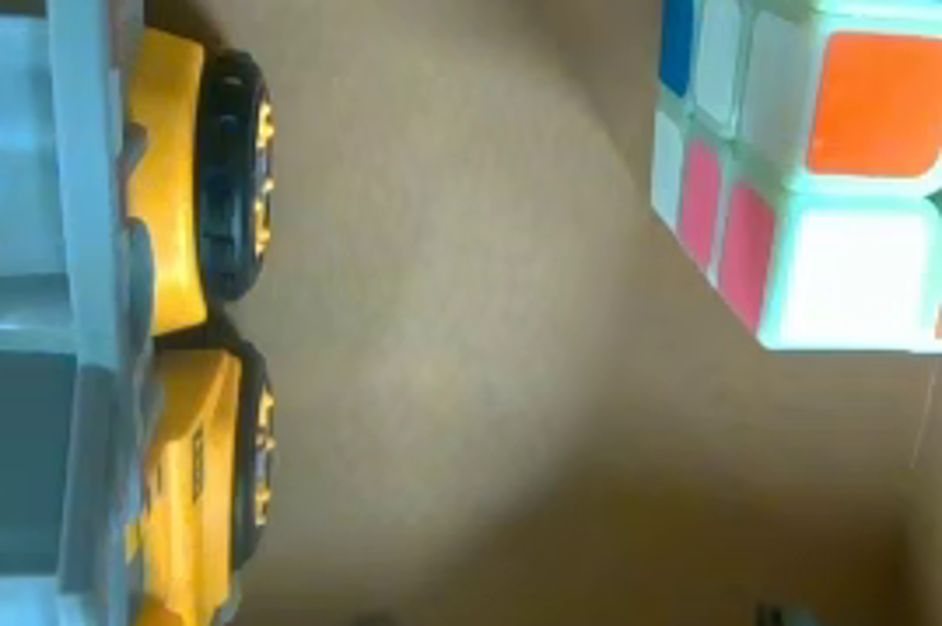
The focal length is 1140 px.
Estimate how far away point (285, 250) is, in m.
0.174
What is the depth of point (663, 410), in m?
0.196
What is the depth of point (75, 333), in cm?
10.8
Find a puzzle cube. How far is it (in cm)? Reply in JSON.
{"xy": [856, 82], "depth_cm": 12.2}
